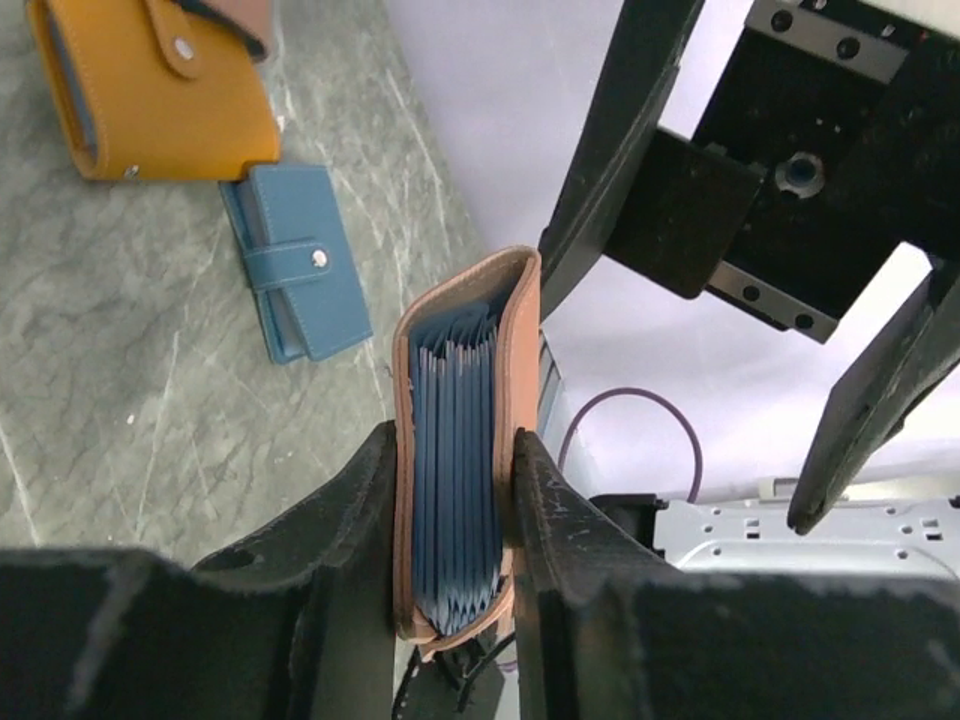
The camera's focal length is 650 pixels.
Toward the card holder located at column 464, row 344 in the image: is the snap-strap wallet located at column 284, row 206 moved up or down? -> down
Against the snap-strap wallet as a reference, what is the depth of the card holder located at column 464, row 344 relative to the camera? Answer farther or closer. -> closer
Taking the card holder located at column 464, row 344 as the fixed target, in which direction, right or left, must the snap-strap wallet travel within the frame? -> right
